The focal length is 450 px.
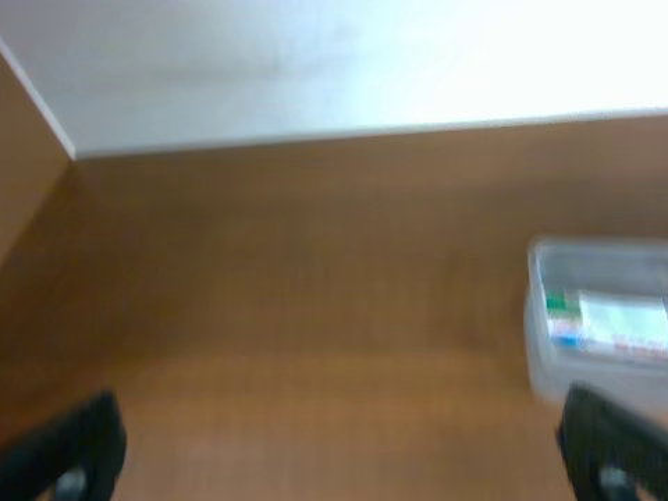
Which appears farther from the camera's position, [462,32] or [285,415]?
[462,32]

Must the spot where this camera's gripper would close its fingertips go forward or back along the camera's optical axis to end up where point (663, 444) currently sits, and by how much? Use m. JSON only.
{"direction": "back", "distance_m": 0.030}

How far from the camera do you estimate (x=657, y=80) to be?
0.679m

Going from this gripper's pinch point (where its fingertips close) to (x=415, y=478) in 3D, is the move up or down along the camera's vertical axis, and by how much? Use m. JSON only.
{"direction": "down", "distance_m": 0.172}

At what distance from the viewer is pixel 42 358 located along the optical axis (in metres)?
0.540

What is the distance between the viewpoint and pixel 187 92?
0.738 meters

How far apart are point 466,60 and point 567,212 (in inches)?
10.73

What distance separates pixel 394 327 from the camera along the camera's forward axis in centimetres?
51.0

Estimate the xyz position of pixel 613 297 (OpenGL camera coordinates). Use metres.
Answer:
(0.289, -0.048, -0.456)

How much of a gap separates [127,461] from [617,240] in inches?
24.09

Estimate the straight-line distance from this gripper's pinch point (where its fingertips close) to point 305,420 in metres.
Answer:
0.383

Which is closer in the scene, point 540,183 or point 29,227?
point 540,183

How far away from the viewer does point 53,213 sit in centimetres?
72.0

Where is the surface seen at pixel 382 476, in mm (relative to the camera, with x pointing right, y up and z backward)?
(44, -206, -409)

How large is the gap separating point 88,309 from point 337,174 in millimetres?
391

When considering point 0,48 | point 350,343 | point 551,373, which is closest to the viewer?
point 551,373

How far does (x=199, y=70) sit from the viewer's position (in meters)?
0.710

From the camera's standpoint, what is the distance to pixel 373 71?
2.287 ft

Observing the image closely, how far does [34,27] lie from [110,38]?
10.9 cm

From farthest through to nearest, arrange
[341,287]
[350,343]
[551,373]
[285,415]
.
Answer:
[341,287] > [350,343] > [285,415] > [551,373]

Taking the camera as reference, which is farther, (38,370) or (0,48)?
(0,48)

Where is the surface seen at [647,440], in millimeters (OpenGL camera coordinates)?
(49, -29, -68)

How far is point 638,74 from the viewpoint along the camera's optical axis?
26.57 inches

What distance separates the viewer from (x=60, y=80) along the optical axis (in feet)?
2.401

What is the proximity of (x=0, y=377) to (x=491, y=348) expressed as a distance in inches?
21.99

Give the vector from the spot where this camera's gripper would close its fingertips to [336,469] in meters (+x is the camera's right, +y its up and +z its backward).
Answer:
(0.000, -0.170, -0.323)

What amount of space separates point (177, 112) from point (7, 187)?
0.279 metres
